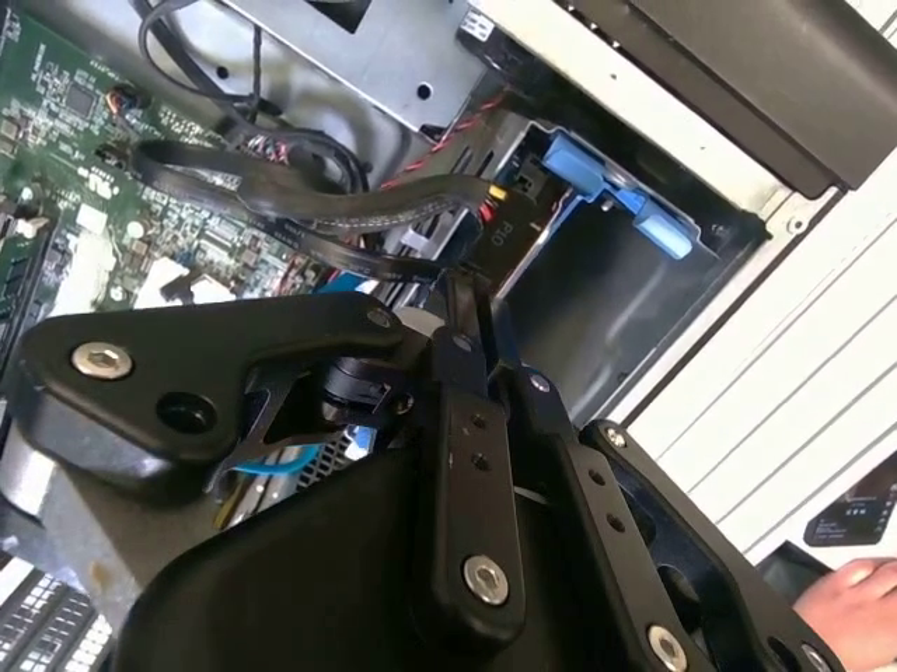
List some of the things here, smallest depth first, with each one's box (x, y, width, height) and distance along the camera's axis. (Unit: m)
black electronic device: [7, 272, 833, 400], 0.074 m
green circuit board: [0, 13, 292, 309], 0.292 m
black electronic device: [804, 455, 93, 92], 0.532 m

